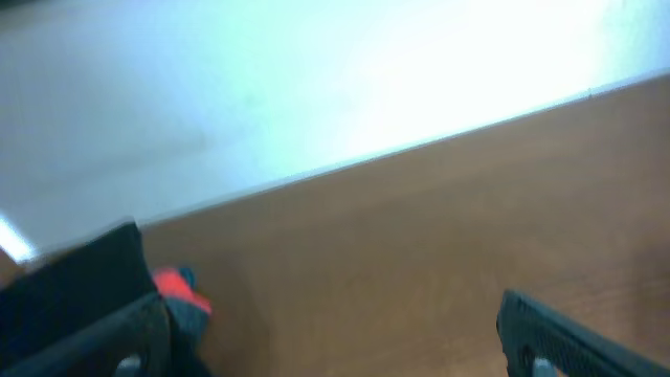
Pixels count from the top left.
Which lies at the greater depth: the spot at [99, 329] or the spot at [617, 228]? the spot at [617, 228]
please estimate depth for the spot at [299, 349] 36.5 cm
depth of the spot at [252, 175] 65.2 cm
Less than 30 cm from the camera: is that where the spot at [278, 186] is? no
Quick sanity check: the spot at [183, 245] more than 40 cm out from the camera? yes
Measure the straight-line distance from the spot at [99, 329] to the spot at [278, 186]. 59.8 cm
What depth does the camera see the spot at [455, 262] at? 41.6 cm
